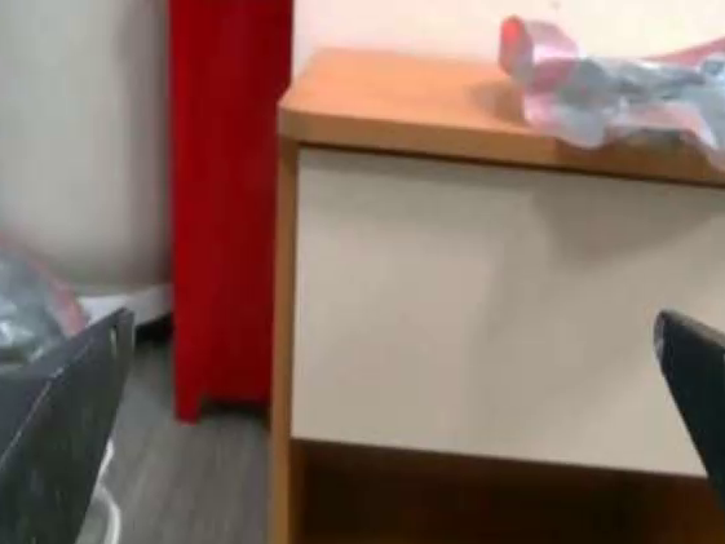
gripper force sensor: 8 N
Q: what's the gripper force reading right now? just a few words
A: it's 8 N
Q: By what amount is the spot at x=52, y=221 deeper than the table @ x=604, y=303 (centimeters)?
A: Around 55 cm.
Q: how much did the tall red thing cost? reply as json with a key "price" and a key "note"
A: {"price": null, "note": "can't tell the price from a photo"}
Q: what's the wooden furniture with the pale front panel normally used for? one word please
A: storage
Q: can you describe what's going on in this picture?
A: it's a slightly blurry indoor view of a wooden cabinet with a pale front panel and an open space below it, with some crumpled clear plastic on top. a tall red piece stands beside it on a grey floor, and more clear plastic is at the left. dark gripper fingers poke in from both sides.
